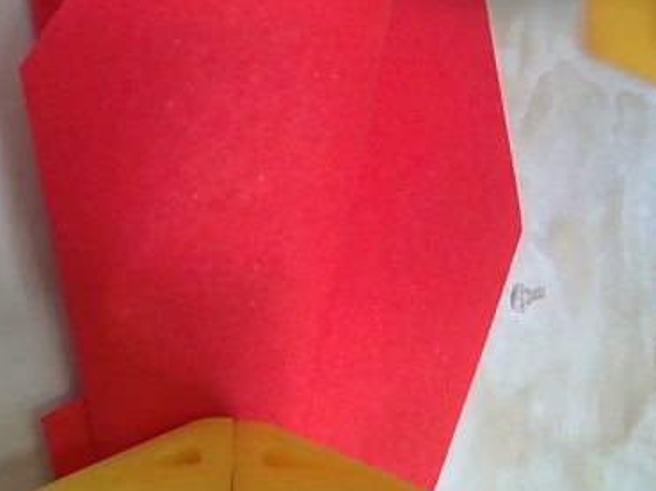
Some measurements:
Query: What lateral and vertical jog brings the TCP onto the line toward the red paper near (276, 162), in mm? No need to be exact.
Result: 5 mm to the right, 36 mm up
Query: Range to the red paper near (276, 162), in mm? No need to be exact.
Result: 93 mm
